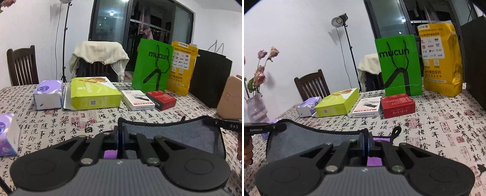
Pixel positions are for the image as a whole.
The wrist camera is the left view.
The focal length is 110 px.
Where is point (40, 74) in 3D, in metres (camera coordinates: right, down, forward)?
(-0.903, -0.296, 1.023)

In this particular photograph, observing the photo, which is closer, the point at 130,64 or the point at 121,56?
the point at 121,56

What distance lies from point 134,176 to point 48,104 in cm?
36.7

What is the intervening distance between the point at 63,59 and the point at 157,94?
143.7cm

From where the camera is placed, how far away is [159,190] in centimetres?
3.6

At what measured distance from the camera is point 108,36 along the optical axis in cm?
177.2

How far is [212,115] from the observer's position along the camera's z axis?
17.23 inches

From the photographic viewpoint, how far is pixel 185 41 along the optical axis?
2169 mm

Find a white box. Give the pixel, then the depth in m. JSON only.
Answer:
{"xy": [137, 100], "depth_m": 0.429}

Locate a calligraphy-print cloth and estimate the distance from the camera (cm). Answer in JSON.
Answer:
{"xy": [60, 125], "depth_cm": 28.0}

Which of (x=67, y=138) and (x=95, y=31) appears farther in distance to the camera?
(x=95, y=31)

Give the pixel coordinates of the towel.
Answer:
[174, 136]

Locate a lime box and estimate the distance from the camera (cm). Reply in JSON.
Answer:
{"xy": [93, 93], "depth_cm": 36.5}

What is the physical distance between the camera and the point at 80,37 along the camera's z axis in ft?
4.823

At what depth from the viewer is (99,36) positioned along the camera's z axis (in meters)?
1.726

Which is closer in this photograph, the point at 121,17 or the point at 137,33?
the point at 121,17

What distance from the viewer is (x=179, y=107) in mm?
469

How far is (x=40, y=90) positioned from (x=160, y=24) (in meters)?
3.942

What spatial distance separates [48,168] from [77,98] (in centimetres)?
31.2

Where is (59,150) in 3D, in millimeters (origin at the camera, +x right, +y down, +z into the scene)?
(-42, 34, 64)

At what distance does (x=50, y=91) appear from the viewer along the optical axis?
30.9 cm
